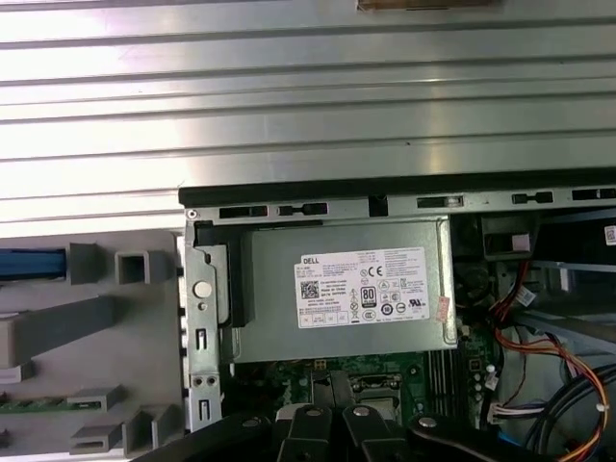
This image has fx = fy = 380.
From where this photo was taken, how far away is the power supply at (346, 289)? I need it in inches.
About 8.7 inches.
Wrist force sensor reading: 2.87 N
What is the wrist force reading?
2.87 N
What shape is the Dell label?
The Dell label is rectangular.
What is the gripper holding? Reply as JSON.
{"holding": null}
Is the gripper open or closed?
The gripper looks closed.
